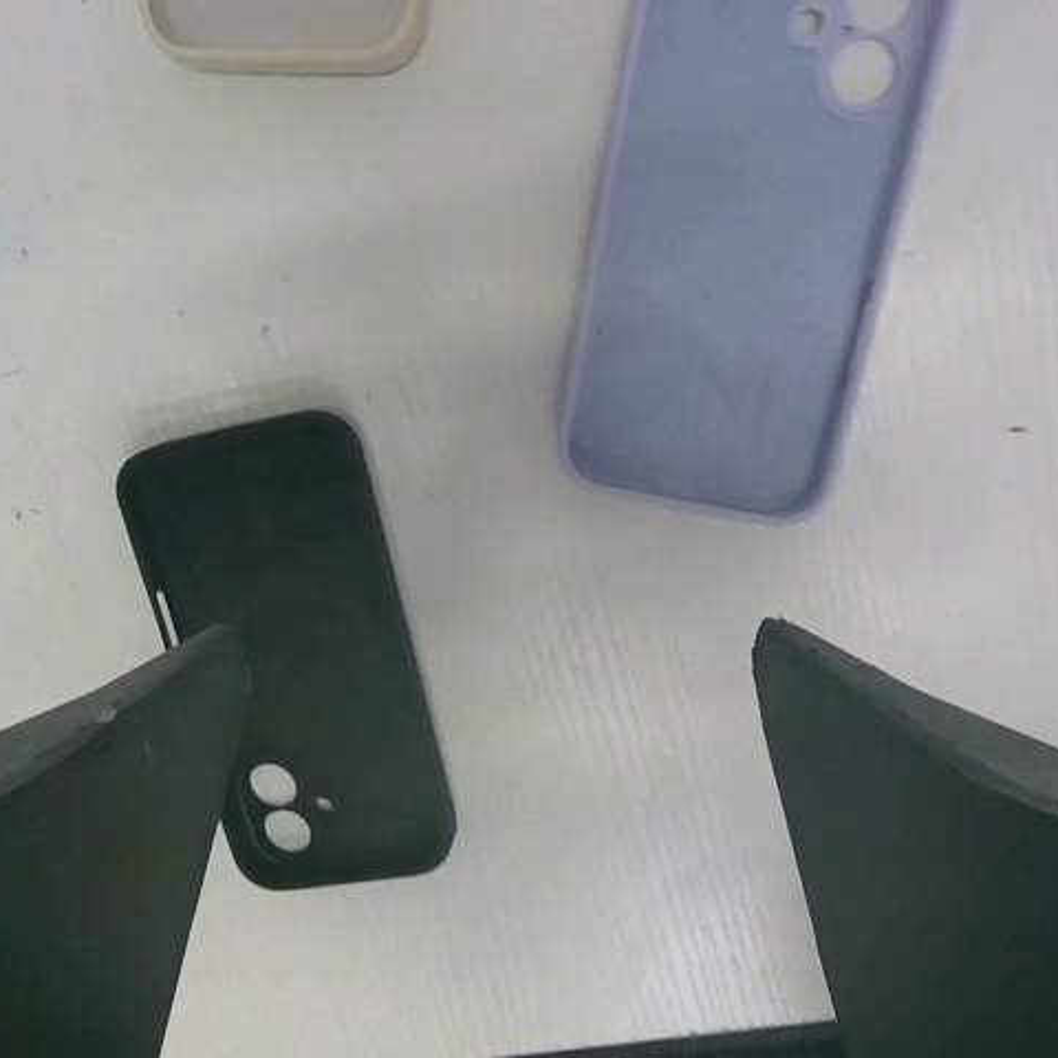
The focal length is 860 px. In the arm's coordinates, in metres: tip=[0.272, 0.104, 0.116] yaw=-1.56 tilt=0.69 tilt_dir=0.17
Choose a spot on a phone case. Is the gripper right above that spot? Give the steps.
Phone case: at (752, 188)
Going straight down, the gripper lands at: (551, 525)
Offset right in the picture ~ 0.052 m
Offset up in the picture ~ 0.091 m
Picture right, in the arm's axes = (cos(yaw), sin(yaw)) = (cos(-1.56), sin(-1.56)) = (0.011, -1.000)
Picture up, in the arm's axes = (-sin(yaw), cos(yaw)) = (1.000, 0.011)
Move = offset right * picture right + offset up * picture up = 0.052 * (0.011, -1.000) + 0.091 * (1.000, 0.011) = (0.092, -0.051) m
Target = tip + move = (0.272, 0.104) + (0.092, -0.051) = (0.364, 0.053) m
Distance to move = sqrt(0.092**2 + (-0.051)**2) = 0.105 m
Lined up (within 0.02 m)? 0.105 >= 0.02, so no
